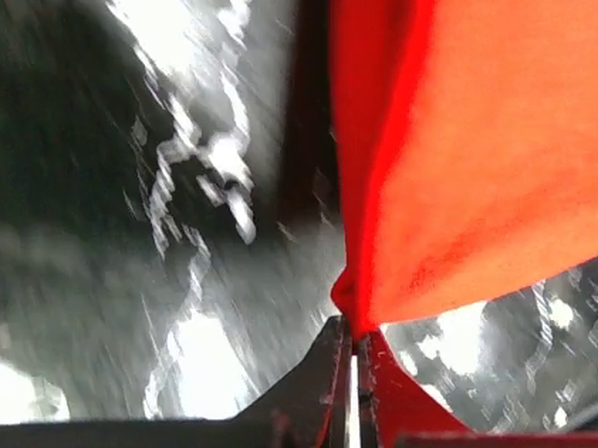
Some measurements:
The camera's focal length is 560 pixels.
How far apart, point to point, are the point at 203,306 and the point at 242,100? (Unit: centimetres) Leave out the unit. 5.6
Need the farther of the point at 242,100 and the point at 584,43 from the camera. point at 584,43
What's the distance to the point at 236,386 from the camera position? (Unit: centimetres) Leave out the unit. 17.0
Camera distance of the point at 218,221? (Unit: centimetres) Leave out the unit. 14.1
